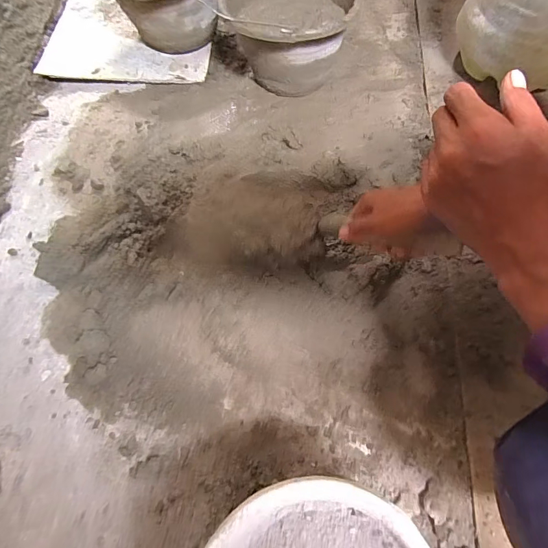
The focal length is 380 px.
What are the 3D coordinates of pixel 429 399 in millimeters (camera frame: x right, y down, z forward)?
(214, 168, 529)

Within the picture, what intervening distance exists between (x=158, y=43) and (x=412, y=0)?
1.865ft

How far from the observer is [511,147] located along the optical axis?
230 millimetres

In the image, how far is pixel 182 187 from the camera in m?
0.58

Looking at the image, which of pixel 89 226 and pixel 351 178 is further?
pixel 89 226

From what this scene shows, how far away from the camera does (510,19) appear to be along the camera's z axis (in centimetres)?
52.9

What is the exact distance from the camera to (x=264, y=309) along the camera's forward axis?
1.960 ft

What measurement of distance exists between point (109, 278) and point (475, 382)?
0.55m

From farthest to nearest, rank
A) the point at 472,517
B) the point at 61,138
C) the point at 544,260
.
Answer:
1. the point at 61,138
2. the point at 472,517
3. the point at 544,260

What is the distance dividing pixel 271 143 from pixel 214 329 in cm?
30.9

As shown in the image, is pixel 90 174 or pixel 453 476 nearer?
pixel 453 476

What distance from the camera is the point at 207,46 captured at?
0.77 m

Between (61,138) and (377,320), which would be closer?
(377,320)

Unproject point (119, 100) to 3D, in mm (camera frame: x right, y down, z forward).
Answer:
(-304, -348, 760)

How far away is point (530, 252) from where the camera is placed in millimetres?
235

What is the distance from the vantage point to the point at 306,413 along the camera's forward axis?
21.23 inches

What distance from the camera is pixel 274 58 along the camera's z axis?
0.63 m

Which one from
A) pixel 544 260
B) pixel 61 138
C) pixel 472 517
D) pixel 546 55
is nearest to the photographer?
pixel 544 260

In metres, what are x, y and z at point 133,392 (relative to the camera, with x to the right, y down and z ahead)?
(-0.189, 0.159, 0.574)

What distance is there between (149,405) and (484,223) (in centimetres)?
48.9

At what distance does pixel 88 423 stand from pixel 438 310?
510mm

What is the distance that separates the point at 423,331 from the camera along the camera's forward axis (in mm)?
557

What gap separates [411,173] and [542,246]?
0.46 meters
